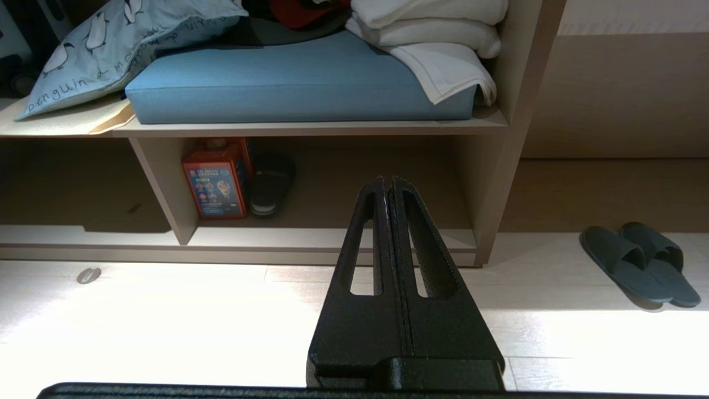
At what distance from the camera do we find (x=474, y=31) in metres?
0.75

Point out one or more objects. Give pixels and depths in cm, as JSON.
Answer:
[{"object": "red box", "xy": [215, 180], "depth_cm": 97.3}, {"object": "lone black shoe", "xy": [272, 186], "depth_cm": 106.5}, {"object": "slippers", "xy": [637, 264], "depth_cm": 93.3}]

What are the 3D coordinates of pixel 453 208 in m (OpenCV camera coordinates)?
(0.285, 0.017, 1.048)

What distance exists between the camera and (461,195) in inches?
42.62

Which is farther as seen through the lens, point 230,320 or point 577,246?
point 577,246

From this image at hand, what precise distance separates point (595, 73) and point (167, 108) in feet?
3.99

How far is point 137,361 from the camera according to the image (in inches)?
31.99

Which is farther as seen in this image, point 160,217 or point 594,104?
point 594,104

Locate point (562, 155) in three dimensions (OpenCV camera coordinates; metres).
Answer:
(0.757, -0.168, 1.314)

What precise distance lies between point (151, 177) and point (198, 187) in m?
0.16

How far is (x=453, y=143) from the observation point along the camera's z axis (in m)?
1.20

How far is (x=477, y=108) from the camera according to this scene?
2.514ft

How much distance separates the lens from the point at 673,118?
1.20 meters

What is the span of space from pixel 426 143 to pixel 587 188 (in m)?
0.55

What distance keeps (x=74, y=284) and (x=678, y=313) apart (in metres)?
1.54

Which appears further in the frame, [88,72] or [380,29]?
[88,72]

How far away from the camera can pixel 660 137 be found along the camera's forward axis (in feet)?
4.10

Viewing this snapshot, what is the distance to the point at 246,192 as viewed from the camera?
1033 mm
